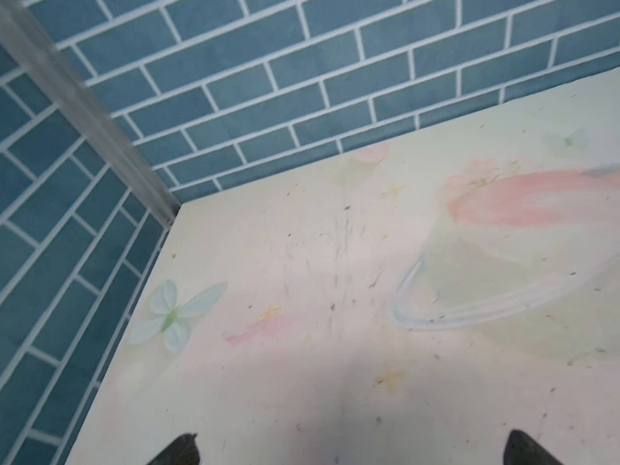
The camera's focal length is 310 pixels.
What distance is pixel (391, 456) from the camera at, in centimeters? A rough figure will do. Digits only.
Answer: 19
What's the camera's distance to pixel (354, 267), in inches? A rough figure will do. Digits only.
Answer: 12
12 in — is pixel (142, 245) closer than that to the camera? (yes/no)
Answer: no
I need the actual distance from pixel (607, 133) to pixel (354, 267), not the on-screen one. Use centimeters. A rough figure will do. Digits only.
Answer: 32
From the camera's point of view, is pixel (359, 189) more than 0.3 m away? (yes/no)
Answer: yes
